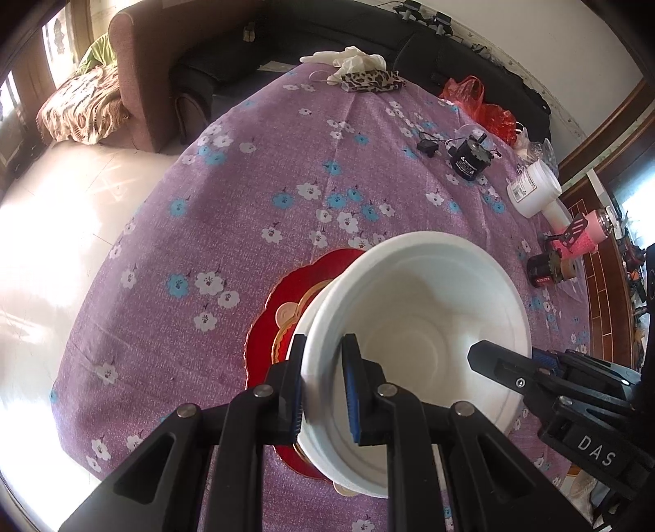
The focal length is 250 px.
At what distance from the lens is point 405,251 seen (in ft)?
0.36

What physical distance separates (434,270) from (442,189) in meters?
0.25

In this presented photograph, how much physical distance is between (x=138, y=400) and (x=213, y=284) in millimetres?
133

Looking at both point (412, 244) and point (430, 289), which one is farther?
point (430, 289)

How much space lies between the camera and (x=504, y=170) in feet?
1.40

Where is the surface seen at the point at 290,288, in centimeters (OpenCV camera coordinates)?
(-2.6, 0.9, 18.5)

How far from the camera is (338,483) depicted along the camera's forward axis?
84 millimetres

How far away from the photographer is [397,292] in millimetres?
134

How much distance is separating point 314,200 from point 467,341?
0.21 meters

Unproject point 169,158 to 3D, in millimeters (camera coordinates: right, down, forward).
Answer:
(-865, -656, 1089)

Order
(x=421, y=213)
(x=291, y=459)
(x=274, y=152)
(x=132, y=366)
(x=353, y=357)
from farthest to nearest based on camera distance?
(x=421, y=213)
(x=274, y=152)
(x=132, y=366)
(x=291, y=459)
(x=353, y=357)

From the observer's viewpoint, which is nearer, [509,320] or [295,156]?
[509,320]

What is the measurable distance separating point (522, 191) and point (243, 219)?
1.609 ft

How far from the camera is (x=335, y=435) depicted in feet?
0.29

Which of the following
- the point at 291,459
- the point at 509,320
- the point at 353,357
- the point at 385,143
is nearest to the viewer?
the point at 353,357

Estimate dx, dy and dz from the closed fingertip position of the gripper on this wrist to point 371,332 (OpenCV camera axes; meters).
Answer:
(0.026, -0.003, 0.008)

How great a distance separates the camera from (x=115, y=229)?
2.977 ft

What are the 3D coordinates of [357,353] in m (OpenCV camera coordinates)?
(0.013, 0.031, 0.096)

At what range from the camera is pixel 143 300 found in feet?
0.61

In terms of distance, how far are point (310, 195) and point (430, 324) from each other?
0.637ft

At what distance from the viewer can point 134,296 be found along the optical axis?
18.5 centimetres

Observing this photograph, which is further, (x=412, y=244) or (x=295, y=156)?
(x=295, y=156)

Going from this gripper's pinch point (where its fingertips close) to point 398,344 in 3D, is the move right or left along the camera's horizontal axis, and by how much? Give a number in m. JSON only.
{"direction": "right", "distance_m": 0.044}

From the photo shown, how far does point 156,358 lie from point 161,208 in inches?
6.00

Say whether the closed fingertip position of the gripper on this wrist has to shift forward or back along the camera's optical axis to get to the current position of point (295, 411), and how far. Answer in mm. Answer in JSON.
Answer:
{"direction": "back", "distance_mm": 57}

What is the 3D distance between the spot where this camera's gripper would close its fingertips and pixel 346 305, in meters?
0.04

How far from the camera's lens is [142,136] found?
92.6 cm
